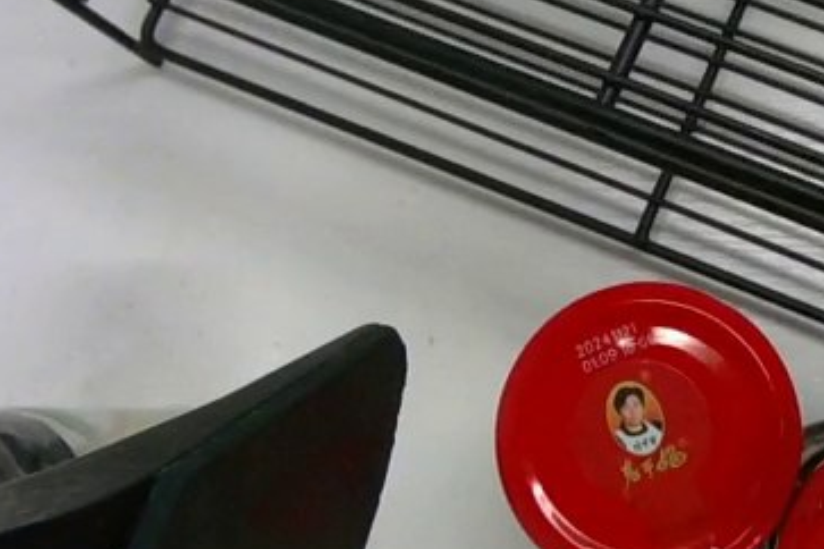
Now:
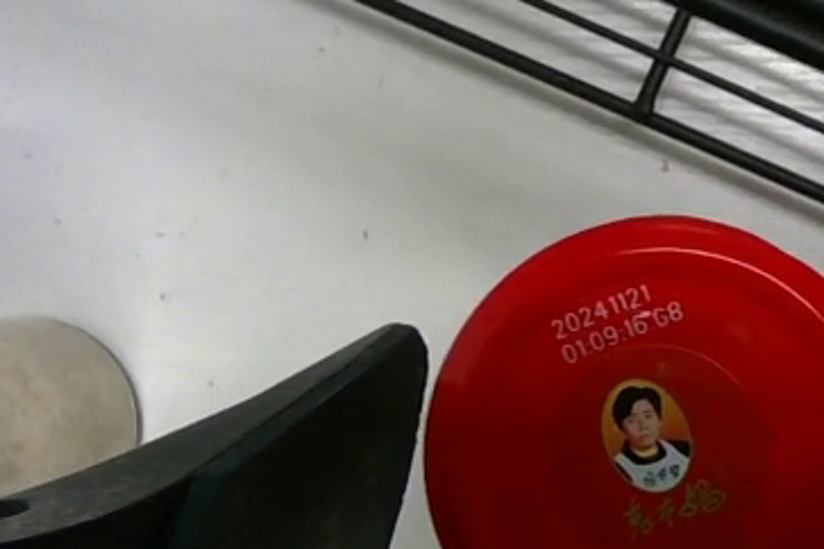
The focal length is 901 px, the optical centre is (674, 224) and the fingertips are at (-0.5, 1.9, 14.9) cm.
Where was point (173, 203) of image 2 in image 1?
[286, 320]
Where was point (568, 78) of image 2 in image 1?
[584, 216]
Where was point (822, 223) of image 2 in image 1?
[788, 324]
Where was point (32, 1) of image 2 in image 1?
[193, 173]
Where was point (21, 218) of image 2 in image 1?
[174, 333]
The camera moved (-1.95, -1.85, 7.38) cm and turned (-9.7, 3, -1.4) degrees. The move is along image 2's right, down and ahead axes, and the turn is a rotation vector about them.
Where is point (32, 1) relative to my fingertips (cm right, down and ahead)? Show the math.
Match in image 1: (193, 173)
Lens distortion: small
With the camera's turn undone = (193, 173) rotated by (9.7, -3, 1.4) degrees = (120, 0)
Shift in x = 120 − 32 = 88 px
Pixels from centre = 120 − 674 = -554 px
Depth = (focal length × move right − pixels from centre × move ahead) ÷ shift = (901 × (-1.95) − (-554) × 7.38) ÷ 88 = (-1756.95 − (-4088.52)) ÷ 88 = 2331.57 ÷ 88 = 26.5 cm
Right of the camera ≈ -19.2 cm
Down from the camera ≈ -6.7 cm
From the fingertips = (right, down, depth) − fingertips = (-19.2, -6.7, 26.5) − (-0.5, 1.9, 14.9) = (-18.7, -8.6, 11.6) cm
Between the fingers? no
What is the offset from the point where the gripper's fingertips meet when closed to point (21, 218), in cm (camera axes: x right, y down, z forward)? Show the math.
Match in image 1: (174, 333)
Lens distortion: small
With the camera's turn undone = (174, 333) rotated by (9.7, -3, 1.4) degrees = (112, 168)
Shift in x = 112 − 21 = 91 px
Pixels from centre = 112 − 674 = -562 px
Depth = (focal length × move right − pixels from centre × move ahead) ÷ shift = (901 × (-1.95) − (-562) × 7.38) ÷ 91 = (-1756.95 − (-4147.56)) ÷ 91 = 2390.61 ÷ 91 = 26.3 cm
Right of the camera ≈ -19.4 cm
Down from the camera ≈ -0.2 cm
From the fingertips = (right, down, depth) − fingertips = (-19.4, -0.2, 26.3) − (-0.5, 1.9, 14.9) = (-18.9, -2.1, 11.4) cm
Between the fingers? no
